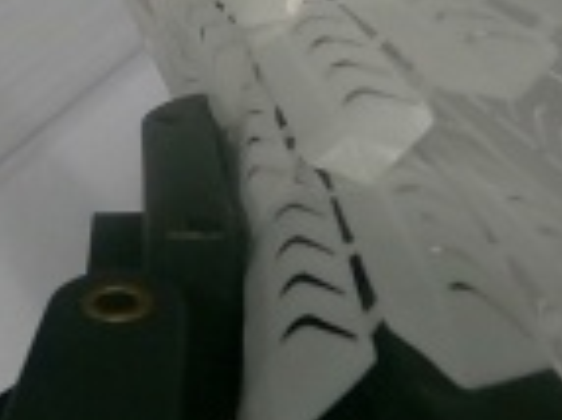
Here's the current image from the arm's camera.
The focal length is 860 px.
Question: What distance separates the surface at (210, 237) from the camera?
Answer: Around 78 millimeters.

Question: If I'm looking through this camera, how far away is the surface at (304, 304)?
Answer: Estimated at 76 millimeters.

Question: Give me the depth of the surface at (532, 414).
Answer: Around 65 millimeters.

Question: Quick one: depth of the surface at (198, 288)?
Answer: It's roughly 79 millimeters from the lens.

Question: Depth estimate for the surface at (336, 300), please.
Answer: Approximately 76 millimeters.

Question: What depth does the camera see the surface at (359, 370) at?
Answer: 72 millimeters, roughly.

